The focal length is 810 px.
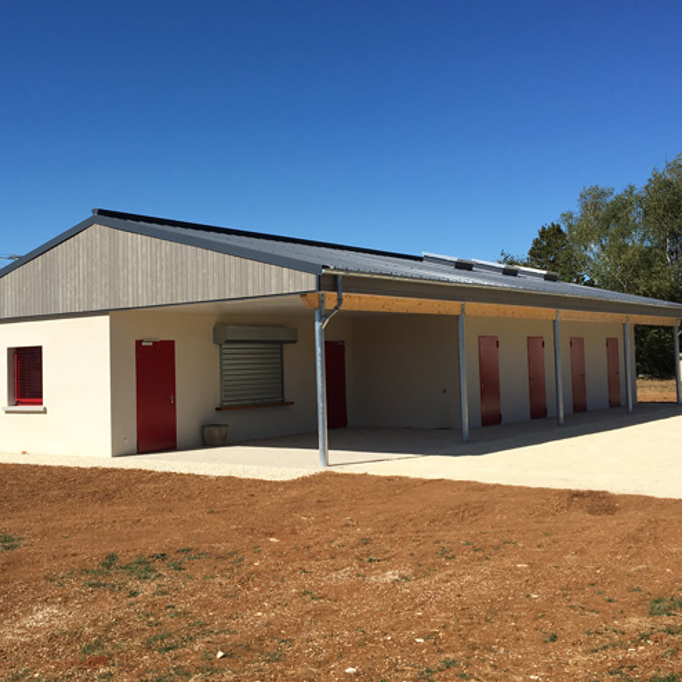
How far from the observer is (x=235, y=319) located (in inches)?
619

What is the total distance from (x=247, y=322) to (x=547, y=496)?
8759mm

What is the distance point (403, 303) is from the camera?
503 inches

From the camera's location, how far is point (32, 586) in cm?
585

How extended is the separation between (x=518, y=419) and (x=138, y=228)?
31.7 feet

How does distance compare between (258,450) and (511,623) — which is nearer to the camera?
(511,623)

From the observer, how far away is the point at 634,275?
3790 centimetres

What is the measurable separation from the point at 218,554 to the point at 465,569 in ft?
6.85

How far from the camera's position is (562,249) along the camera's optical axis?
167 feet

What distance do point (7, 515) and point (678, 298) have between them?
35008 mm

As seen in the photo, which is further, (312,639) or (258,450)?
(258,450)

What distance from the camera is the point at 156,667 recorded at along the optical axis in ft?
13.8

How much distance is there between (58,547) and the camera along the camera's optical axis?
7.16m

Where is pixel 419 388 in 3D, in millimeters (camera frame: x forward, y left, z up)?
(17339, -1664, -1015)

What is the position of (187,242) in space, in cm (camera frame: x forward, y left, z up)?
(1272, 243, 156)

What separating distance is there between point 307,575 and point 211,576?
0.71 meters

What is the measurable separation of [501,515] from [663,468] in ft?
12.6

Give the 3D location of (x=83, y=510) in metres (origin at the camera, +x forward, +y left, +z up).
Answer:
(9.09, 2.89, -1.90)

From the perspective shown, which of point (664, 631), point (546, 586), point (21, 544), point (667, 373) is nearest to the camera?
point (664, 631)

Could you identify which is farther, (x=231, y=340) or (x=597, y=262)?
(x=597, y=262)

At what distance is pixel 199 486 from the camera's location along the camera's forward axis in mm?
10249

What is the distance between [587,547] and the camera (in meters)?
6.53

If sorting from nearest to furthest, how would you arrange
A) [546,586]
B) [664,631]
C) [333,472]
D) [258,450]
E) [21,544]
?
[664,631], [546,586], [21,544], [333,472], [258,450]
